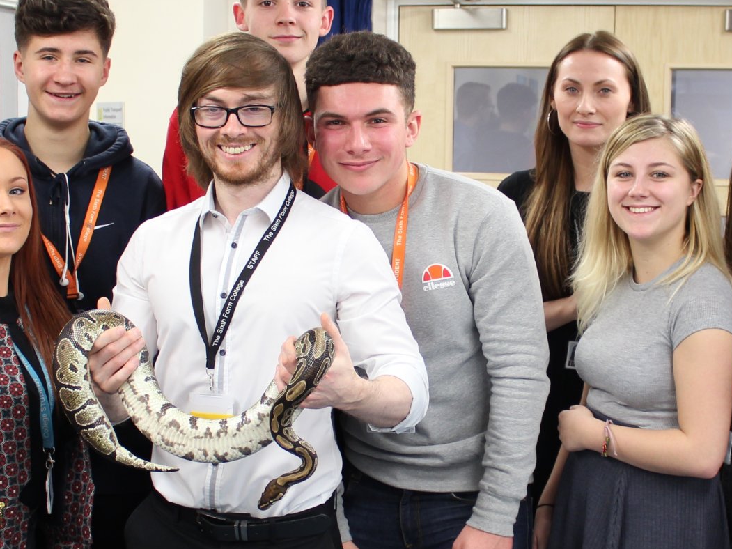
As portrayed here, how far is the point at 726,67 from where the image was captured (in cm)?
621

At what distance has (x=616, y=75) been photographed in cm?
309

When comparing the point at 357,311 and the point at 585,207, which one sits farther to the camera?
the point at 585,207

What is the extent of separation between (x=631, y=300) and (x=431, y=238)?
505mm

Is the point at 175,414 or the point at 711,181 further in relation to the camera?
the point at 711,181

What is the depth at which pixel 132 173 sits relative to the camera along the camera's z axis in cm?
303

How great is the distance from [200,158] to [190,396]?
551 mm

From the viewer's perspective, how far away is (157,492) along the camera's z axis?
2443 millimetres

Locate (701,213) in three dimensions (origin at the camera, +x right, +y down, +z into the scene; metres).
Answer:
(0.80, -0.15, 2.56)

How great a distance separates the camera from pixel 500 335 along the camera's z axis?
2524mm

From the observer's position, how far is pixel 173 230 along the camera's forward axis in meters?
2.45

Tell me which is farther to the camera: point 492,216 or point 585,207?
point 585,207

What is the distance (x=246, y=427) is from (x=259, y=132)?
2.16 feet

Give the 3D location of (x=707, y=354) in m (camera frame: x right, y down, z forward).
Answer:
(0.77, 0.18, 2.38)

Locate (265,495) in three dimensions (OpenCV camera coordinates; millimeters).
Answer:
(-208, 457, 2197)

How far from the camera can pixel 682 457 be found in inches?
93.9

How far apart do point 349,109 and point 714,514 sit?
128cm

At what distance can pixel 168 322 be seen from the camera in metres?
2.36

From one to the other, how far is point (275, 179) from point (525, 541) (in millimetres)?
1099

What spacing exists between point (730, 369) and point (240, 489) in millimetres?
1132

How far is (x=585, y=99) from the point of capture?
10.1 ft
